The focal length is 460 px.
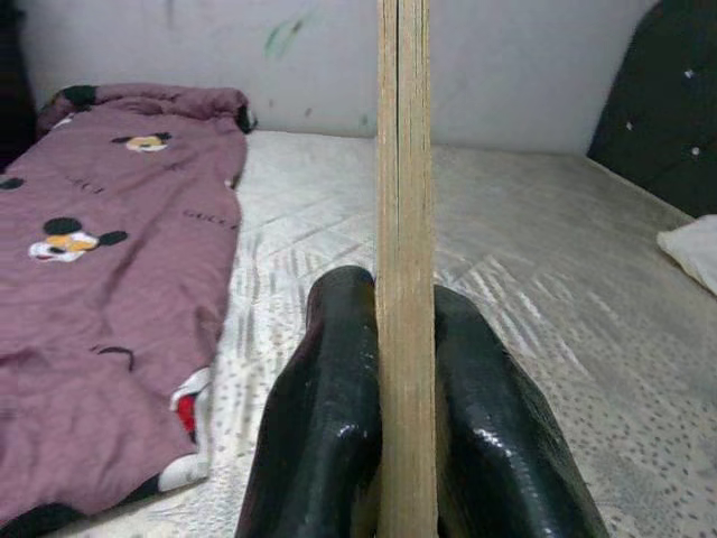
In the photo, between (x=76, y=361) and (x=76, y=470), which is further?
(x=76, y=361)

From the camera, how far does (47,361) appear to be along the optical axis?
0.48 m

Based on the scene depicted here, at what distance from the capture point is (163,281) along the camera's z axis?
63.5 centimetres

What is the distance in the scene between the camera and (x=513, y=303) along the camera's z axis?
76.3cm

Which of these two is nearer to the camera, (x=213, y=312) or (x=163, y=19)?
(x=213, y=312)

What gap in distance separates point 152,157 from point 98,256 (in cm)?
41.2

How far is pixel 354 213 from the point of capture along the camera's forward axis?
0.98 metres

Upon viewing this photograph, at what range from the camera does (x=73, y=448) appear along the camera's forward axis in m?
0.40

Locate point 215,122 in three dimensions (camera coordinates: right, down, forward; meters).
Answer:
(-0.401, -0.404, 1.252)

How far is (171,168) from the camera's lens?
3.238ft

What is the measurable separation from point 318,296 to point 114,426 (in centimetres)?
43.4

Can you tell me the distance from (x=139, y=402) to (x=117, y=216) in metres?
0.46

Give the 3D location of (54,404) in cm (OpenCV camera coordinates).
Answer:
(-28.7, 12.7, 42.4)

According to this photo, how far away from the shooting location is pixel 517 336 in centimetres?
68.6

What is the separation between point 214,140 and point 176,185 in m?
0.30

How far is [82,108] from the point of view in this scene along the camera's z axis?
3.987 feet

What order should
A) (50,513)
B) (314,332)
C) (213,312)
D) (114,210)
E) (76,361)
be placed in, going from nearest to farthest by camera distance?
1. (314,332)
2. (50,513)
3. (76,361)
4. (213,312)
5. (114,210)

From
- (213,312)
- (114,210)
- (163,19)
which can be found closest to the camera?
(213,312)

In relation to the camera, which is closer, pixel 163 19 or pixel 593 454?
pixel 593 454

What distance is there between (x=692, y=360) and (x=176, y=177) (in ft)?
3.25

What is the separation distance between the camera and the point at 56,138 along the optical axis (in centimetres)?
104.9

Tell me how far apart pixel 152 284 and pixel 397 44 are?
0.63 metres

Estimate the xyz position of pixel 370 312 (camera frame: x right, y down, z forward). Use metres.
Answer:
(0.002, 0.007, 0.075)
